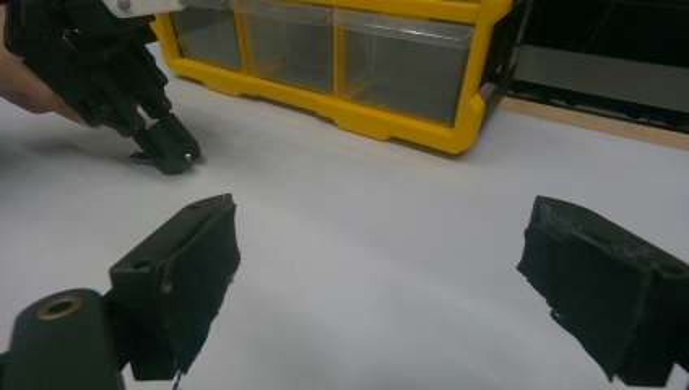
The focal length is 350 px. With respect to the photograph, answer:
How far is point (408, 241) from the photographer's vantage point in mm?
225

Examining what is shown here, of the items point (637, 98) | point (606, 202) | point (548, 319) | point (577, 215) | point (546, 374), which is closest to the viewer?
point (577, 215)

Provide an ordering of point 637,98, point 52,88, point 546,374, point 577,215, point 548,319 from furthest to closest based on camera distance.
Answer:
point 637,98 → point 52,88 → point 548,319 → point 546,374 → point 577,215

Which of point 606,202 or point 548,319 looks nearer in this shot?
point 548,319

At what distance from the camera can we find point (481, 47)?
9.61 inches

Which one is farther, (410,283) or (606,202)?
(606,202)

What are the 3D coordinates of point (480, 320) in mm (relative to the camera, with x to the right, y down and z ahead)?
(70, 65, 180)

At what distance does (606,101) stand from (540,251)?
1693mm

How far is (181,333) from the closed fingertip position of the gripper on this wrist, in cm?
6.3

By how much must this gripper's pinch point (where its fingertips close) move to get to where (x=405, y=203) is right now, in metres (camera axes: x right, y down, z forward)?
(0.035, 0.000, 0.143)

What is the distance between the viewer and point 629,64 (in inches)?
51.28

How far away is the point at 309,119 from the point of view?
363 mm

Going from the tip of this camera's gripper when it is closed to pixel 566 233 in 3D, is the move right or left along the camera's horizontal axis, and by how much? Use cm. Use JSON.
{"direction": "right", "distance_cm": 4.0}

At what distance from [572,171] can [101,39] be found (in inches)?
14.33

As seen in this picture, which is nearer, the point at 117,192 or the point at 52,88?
the point at 52,88

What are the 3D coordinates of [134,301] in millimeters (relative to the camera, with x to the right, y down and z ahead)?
(-37, 19, 61)

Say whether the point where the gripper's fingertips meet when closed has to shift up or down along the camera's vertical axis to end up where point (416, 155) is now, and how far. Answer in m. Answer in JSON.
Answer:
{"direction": "up", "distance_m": 0.041}

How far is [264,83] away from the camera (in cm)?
37.7

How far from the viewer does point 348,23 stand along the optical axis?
0.29m

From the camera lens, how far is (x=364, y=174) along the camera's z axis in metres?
0.28

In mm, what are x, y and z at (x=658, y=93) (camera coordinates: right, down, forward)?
(1159, -373, 1292)

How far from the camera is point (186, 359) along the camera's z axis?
2.73 inches

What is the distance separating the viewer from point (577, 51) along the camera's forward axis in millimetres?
1376

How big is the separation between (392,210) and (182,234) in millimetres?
190

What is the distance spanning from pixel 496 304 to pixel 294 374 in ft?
0.36

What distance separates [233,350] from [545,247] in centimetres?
14.4

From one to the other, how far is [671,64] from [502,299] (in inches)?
62.23
